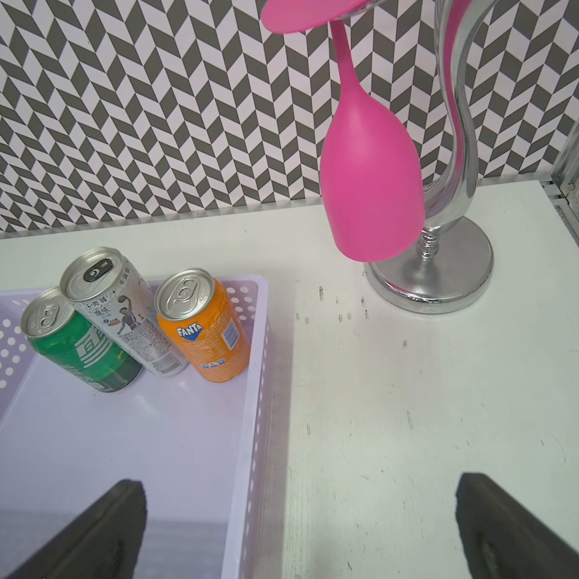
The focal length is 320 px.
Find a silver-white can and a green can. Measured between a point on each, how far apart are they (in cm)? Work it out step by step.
Silver-white can: at (103, 284), depth: about 26.5 cm
Green can: at (61, 334), depth: about 28.8 cm
Gap in the image plane: about 6.5 cm
Depth gap = 28.8 - 26.5 = 2.3 cm
Distance = sqrt(gap in the image plane^2 + depth gap^2) = sqrt(6.5^2 + 2.3^2) = 6.9 cm
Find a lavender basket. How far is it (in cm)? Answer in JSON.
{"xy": [6, 445], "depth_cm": 35.4}
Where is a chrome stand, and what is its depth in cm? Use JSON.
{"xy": [434, 278], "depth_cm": 36.8}
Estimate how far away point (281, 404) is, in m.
0.337
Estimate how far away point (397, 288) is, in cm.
37.1
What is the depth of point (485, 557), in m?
0.077
